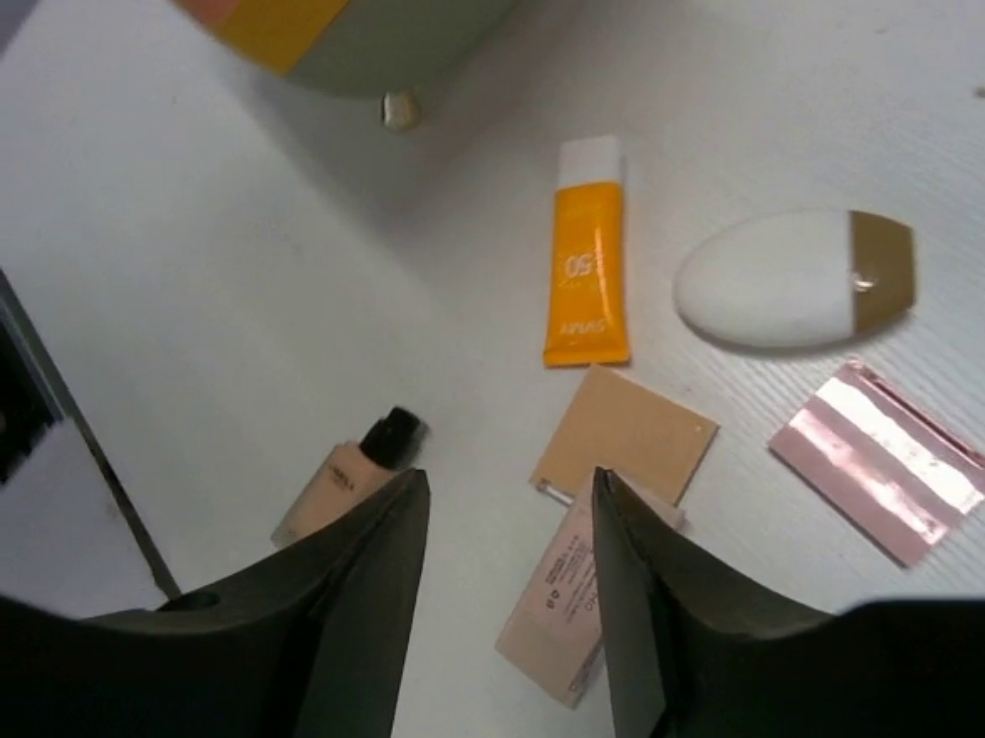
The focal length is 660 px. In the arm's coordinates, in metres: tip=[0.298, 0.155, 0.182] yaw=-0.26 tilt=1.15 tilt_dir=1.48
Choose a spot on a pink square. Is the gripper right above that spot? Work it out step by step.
Pink square: at (890, 468)
Going straight down, the gripper lands at: (656, 527)
Gap right in the image ≈ 0.098 m
Gap up in the image ≈ 0.021 m
Image right, in the arm's axes = (cos(yaw), sin(yaw)) = (cos(-0.26), sin(-0.26)) = (0.966, -0.257)
Image up, in the arm's axes = (-sin(yaw), cos(yaw)) = (0.257, 0.966)
Move = gap right × image right + gap up × image up = 0.098 × (0.966, -0.257) + 0.021 × (0.257, 0.966) = (0.100, -0.005) m
Goal = tip + move = (0.298, 0.155) + (0.100, -0.005) = (0.398, 0.150) m
Distance to move = √(0.100² + (-0.005)²) = 0.100 m
Lined up (within 0.02 m)? 0.100 ≥ 0.02, so no
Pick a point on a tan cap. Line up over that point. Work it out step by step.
Tan cap: at (885, 285)
Going straight down, the gripper lands at: (656, 527)
Gap right in the image ≈ 0.102 m
Gap up in the image ≈ 0.094 m
Image right, in the arm's axes = (cos(yaw), sin(yaw)) = (cos(-0.26), sin(-0.26)) = (0.966, -0.257)
Image up, in the arm's axes = (-sin(yaw), cos(yaw)) = (0.257, 0.966)
Move = gap right × image right + gap up × image up = 0.102 × (0.966, -0.257) + 0.094 × (0.257, 0.966) = (0.123, 0.065) m
Goal = tip + move = (0.298, 0.155) + (0.123, 0.065) = (0.421, 0.220) m
Distance to move = √(0.123² + 0.065²) = 0.139 m
Lined up before moving (within 0.02 m)? 0.139 ≥ 0.02, so no
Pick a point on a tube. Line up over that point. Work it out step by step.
Tube: at (588, 317)
Going straight down, the gripper lands at: (656, 527)
Gap right in the image ≈ -0.027 m
Gap up in the image ≈ 0.101 m
Image right, in the arm's axes = (cos(yaw), sin(yaw)) = (cos(-0.26), sin(-0.26)) = (0.966, -0.257)
Image up, in the arm's axes = (-sin(yaw), cos(yaw)) = (0.257, 0.966)
Move = gap right × image right + gap up × image up = -0.027 × (0.966, -0.257) + 0.101 × (0.257, 0.966) = (0.000, 0.105) m
Goal = tip + move = (0.298, 0.155) + (0.000, 0.105) = (0.298, 0.260) m
Distance to move = √(0.000² + 0.105²) = 0.105 m
Lined up before moving (within 0.02 m)? 0.105 ≥ 0.02, so no
